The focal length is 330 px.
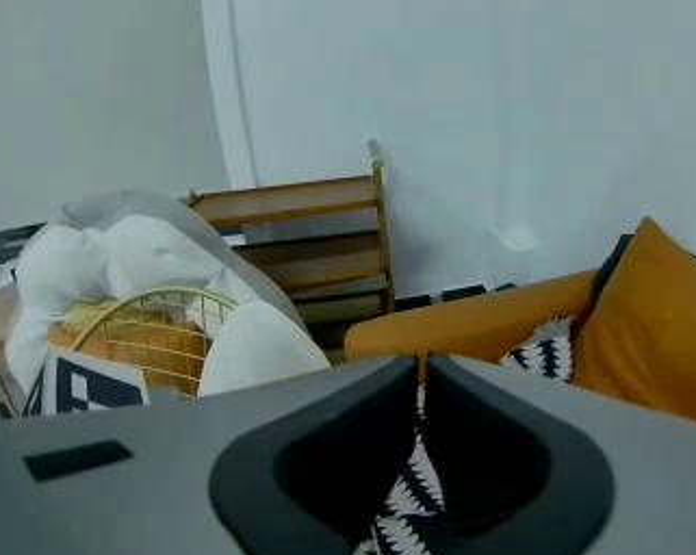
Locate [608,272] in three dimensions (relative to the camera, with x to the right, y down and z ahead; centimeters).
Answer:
(54.7, 1.5, 56.8)

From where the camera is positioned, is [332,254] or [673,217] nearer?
[673,217]

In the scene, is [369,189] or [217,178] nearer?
[369,189]

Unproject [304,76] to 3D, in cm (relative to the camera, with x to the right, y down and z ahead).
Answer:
(-17.9, -67.1, 100.8)

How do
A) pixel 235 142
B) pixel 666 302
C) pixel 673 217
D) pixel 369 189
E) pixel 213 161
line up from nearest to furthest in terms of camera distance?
pixel 666 302
pixel 673 217
pixel 369 189
pixel 235 142
pixel 213 161

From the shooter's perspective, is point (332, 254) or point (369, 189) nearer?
point (369, 189)

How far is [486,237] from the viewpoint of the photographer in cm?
129.9

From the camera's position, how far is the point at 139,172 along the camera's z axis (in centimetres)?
132.9

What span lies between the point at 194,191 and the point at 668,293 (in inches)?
56.24

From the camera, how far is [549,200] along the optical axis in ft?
2.957

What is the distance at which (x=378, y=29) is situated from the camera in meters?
0.907

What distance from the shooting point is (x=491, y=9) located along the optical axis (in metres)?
0.828

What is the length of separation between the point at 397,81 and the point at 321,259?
0.683 m

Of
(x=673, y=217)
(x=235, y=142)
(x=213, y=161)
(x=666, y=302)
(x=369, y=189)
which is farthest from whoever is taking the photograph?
(x=213, y=161)

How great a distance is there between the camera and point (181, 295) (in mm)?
505

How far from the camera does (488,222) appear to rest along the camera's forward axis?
126.6cm

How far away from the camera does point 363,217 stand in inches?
49.95

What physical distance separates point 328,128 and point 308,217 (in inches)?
13.72

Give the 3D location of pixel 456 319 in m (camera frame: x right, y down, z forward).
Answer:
(0.208, 0.089, 0.630)

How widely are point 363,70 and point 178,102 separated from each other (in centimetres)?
75.0

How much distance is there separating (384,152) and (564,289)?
79.4 centimetres

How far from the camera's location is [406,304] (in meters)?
1.459

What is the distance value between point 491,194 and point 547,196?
31.1cm
